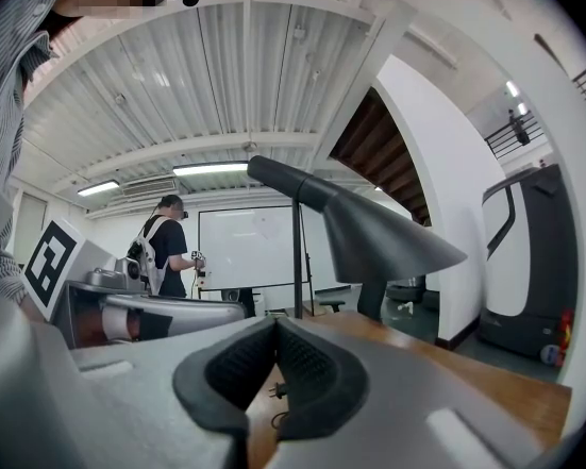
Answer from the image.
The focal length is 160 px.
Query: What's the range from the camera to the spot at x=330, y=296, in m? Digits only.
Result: 3.336
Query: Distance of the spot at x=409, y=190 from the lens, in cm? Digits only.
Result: 247.8
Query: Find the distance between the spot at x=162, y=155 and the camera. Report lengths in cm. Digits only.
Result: 181.9
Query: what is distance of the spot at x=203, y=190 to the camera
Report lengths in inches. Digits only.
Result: 135.1
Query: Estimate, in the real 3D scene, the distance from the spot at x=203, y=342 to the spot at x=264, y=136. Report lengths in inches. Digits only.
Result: 98.2
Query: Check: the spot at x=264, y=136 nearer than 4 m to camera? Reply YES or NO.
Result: YES
